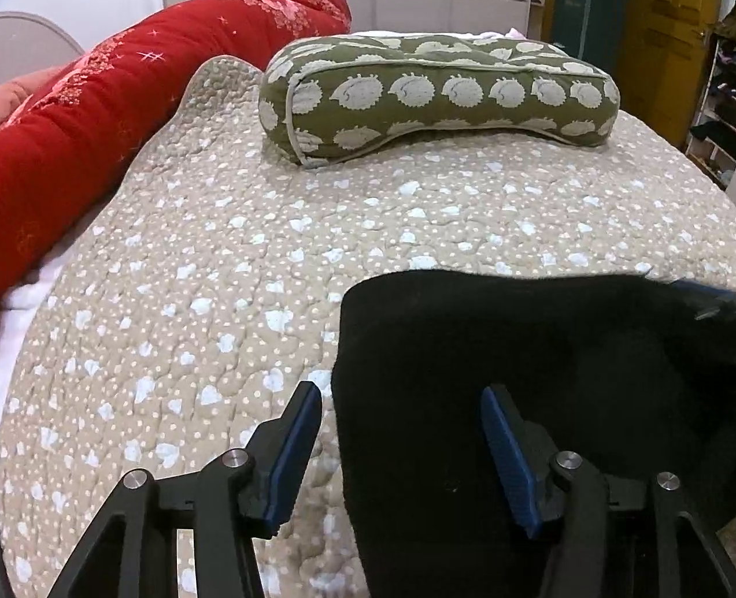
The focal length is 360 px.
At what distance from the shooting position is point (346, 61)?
0.26 meters

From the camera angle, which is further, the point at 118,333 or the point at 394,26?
the point at 394,26

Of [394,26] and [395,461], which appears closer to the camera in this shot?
[395,461]

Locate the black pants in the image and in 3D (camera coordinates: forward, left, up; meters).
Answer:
[549,367], at (0.133, -0.075, -0.029)

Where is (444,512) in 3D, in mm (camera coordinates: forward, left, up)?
(101, -24, -71)

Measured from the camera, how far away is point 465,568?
0.09 meters

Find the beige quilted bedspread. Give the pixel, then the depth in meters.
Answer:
(288, 252), 0.242 meters

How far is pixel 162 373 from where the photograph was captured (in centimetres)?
17.9

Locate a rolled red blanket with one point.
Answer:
(86, 120)

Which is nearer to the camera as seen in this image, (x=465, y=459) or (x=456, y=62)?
(x=465, y=459)

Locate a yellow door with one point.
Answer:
(670, 26)

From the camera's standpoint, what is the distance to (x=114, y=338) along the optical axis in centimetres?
19.6

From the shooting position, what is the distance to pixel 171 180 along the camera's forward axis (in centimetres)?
34.4

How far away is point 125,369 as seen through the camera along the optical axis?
0.18 meters

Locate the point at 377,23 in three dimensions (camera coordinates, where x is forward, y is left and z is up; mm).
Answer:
(1518, -15, 1498)

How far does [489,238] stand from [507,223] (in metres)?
0.03

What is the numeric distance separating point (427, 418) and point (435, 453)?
1.4 centimetres

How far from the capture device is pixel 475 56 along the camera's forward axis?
11.46 inches

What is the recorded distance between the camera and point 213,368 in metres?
0.18

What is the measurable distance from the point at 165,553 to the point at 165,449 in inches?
4.37

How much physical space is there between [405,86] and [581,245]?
202 millimetres
